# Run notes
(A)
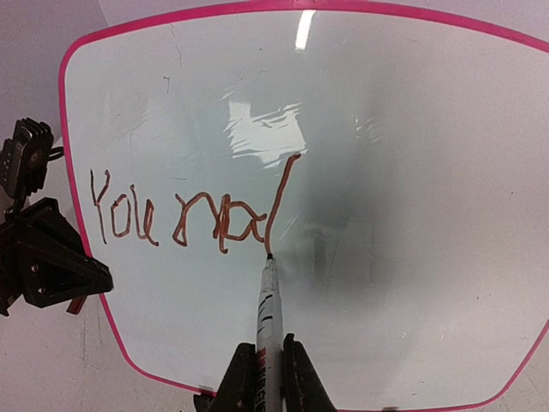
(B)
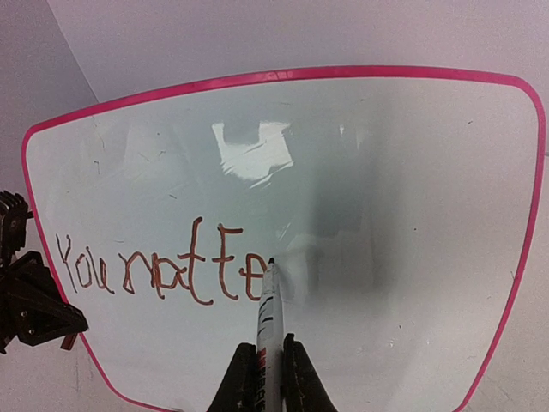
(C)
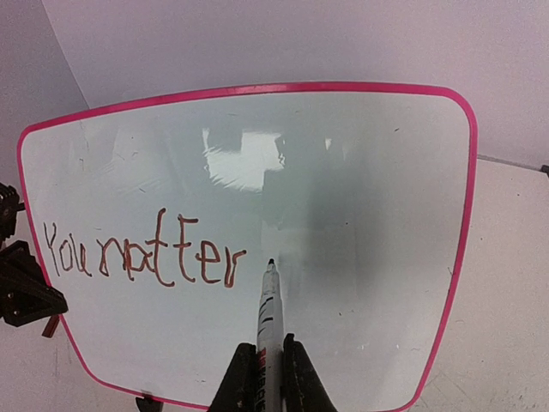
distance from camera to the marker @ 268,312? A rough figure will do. approximately 114 millimeters
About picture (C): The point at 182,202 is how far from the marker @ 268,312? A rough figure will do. approximately 99 millimeters
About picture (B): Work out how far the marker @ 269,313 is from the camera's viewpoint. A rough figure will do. approximately 110 millimeters
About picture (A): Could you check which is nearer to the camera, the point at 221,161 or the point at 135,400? the point at 221,161
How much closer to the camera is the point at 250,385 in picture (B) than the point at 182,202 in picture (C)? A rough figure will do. 110 millimeters
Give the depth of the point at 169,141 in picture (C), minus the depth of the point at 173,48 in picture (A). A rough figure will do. 47 millimeters
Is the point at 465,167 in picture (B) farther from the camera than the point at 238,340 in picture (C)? no
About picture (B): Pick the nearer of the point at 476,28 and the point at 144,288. the point at 144,288
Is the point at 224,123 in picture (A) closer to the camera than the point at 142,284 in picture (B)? yes
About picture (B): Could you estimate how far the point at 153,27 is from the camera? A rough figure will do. approximately 471 millimeters
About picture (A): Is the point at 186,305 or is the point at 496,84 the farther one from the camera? the point at 186,305
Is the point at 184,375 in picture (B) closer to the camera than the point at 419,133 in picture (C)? no
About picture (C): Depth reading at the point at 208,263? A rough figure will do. approximately 193 millimeters
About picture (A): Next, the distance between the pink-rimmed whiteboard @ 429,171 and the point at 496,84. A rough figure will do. approximately 56 millimeters
